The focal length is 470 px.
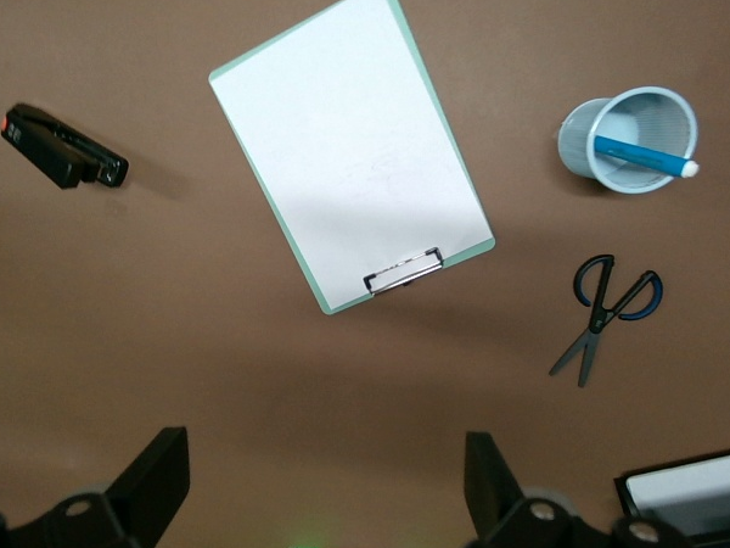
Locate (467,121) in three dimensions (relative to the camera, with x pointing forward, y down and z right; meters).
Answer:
(0.507, -0.165, 0.111)

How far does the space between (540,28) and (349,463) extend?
567mm

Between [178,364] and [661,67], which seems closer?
[661,67]

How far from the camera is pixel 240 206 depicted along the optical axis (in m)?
0.558

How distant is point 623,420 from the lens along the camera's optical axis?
0.579 metres

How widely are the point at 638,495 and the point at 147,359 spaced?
64.9cm

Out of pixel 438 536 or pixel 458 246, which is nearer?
pixel 458 246

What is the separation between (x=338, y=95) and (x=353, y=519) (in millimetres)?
559

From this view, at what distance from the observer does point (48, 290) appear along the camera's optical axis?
0.614 metres

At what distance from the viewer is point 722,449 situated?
573 mm

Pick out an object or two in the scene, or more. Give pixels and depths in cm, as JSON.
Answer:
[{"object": "marker", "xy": [643, 156], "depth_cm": 41.2}]

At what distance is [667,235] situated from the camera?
1.695ft

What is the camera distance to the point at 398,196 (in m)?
0.534

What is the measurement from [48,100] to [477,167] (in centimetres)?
50.7

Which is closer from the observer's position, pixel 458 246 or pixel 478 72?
pixel 478 72

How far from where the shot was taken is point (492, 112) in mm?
502

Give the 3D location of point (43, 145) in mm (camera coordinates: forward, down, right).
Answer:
(486, -135, -338)

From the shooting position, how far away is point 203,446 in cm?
65.3
